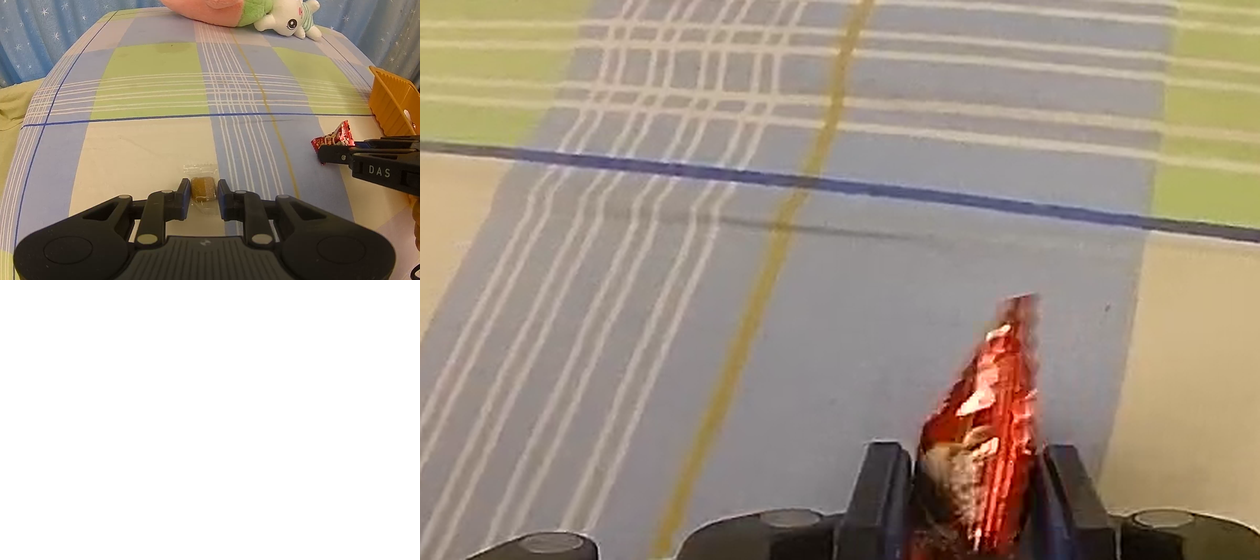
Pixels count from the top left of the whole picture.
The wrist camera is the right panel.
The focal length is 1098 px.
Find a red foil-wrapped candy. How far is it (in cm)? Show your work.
Position in the image: (982, 457)
Edges: (920, 433), (1035, 441)
Size in pixels = sqrt((1035 - 920)^2 + (441 - 433)^2) = 115 px
Physical size: about 1.4 cm
Distance from the camera = focal length * physical size / size in pixels = 1098 * 1.4 / 115 = 13.4 cm
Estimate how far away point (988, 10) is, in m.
0.25
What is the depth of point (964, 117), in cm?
22.9
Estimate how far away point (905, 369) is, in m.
0.19
